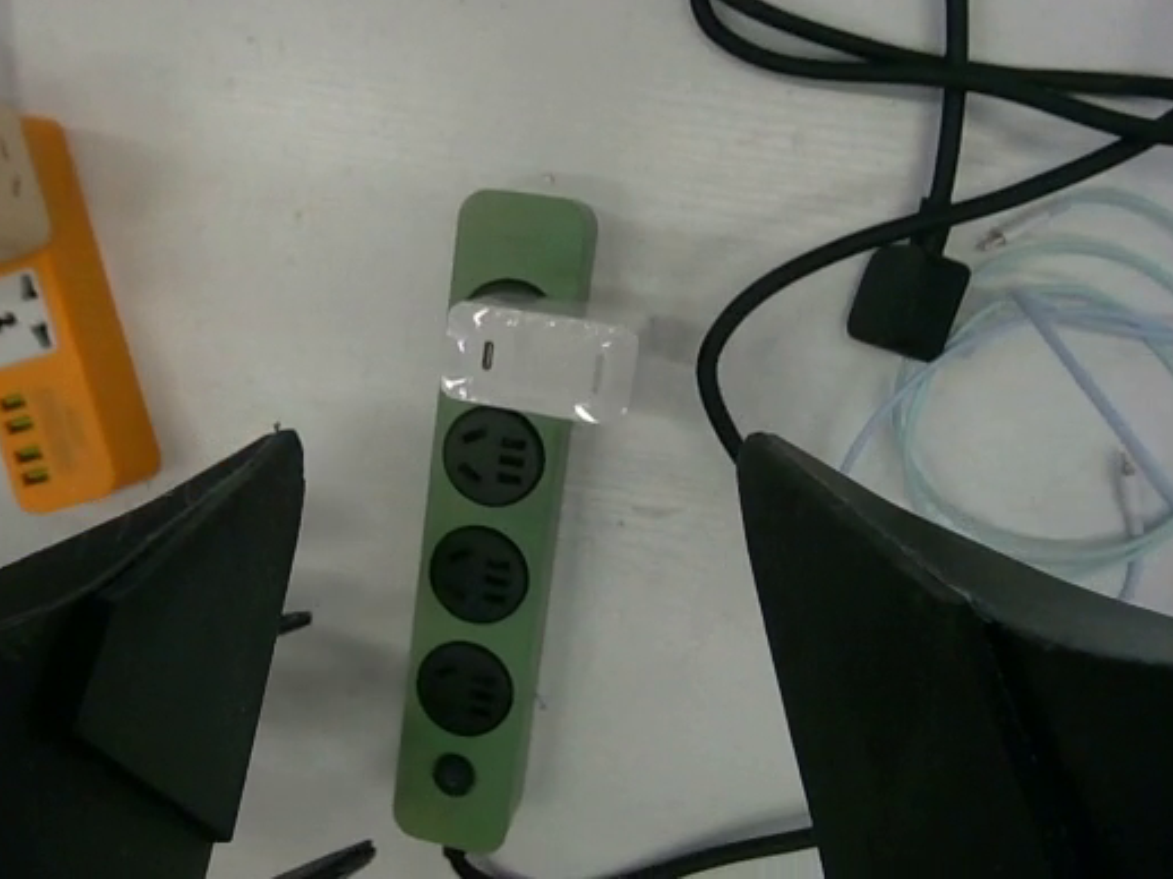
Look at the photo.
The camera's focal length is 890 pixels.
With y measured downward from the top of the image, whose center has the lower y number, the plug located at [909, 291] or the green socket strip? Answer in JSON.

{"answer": "the plug"}

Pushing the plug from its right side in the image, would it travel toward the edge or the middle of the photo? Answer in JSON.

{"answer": "the middle"}

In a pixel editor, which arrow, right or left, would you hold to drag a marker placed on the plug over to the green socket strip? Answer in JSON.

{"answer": "left"}

